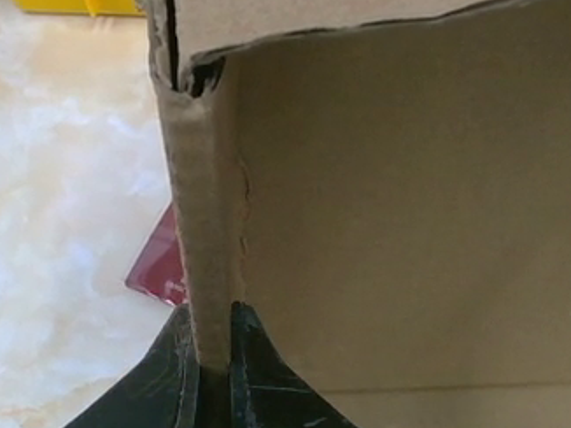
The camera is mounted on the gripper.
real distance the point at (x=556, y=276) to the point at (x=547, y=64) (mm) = 64
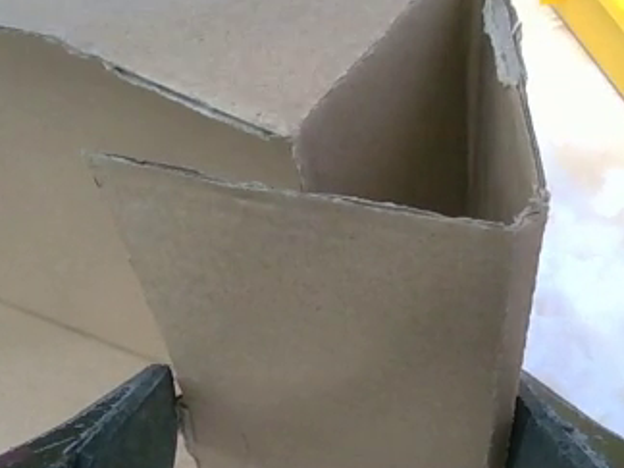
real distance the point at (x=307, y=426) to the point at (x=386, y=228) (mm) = 51
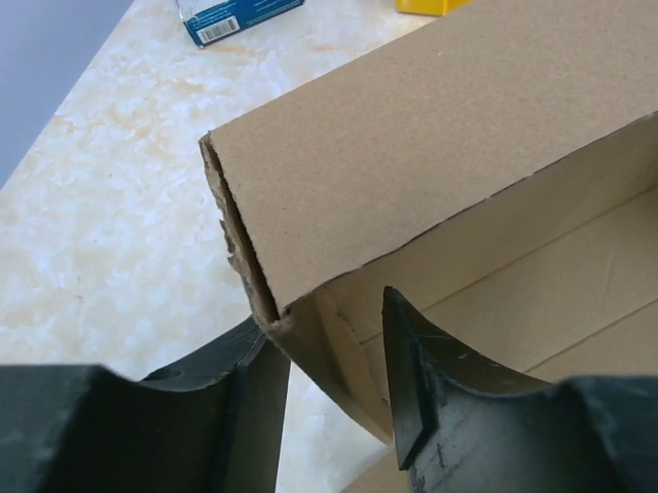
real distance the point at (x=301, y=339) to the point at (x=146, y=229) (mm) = 267
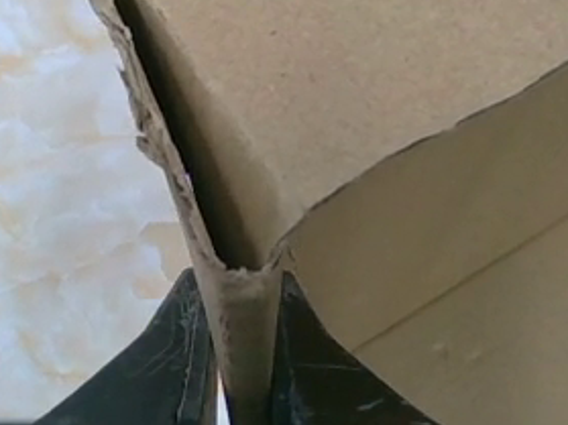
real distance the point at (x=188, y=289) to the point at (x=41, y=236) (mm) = 184
